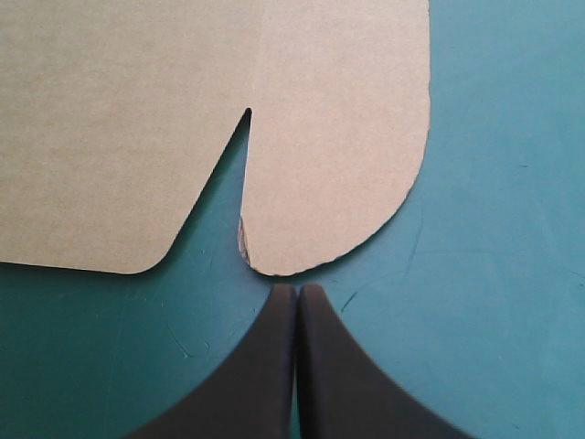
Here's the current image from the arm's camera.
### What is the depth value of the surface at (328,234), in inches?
Estimated at 8.5 in.

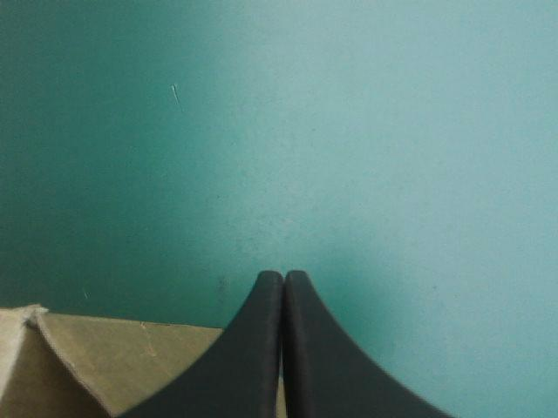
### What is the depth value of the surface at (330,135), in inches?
Estimated at 11.4 in.

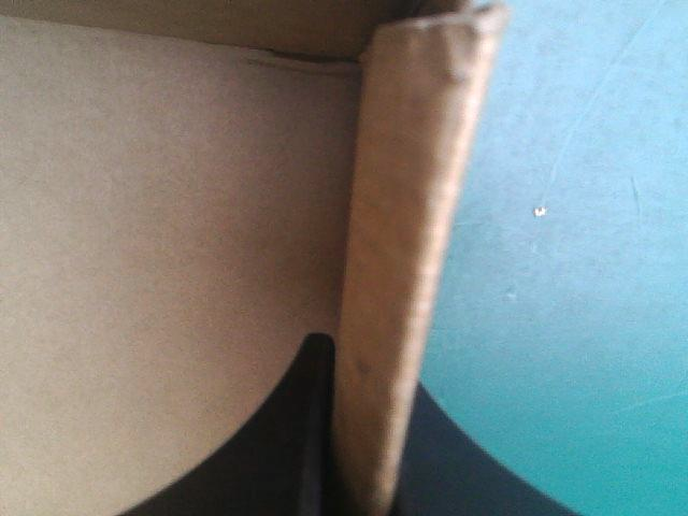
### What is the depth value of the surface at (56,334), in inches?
Estimated at 6.7 in.

